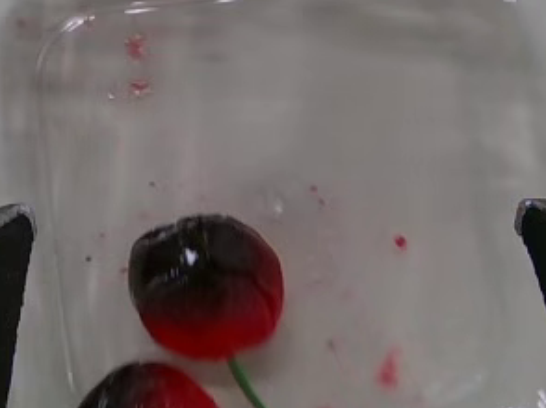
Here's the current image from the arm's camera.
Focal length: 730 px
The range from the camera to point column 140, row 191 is 169 mm.
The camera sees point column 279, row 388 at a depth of 170 mm.
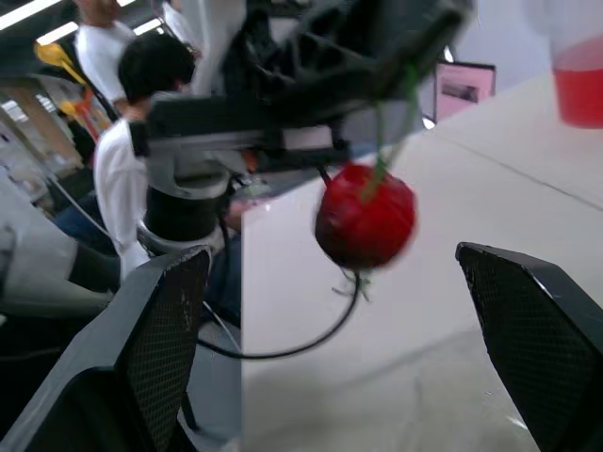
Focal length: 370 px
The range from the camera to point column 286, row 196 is 760 mm.
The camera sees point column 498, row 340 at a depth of 83 mm.
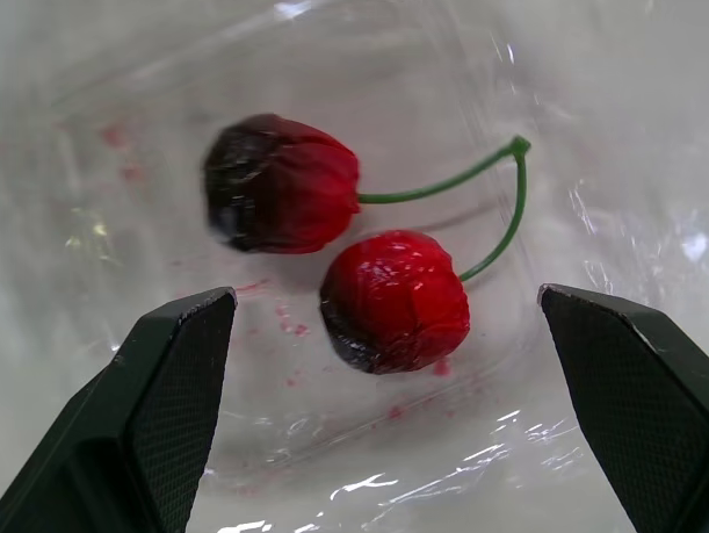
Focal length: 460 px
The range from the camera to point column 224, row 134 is 96 mm.
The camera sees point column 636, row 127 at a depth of 106 mm.
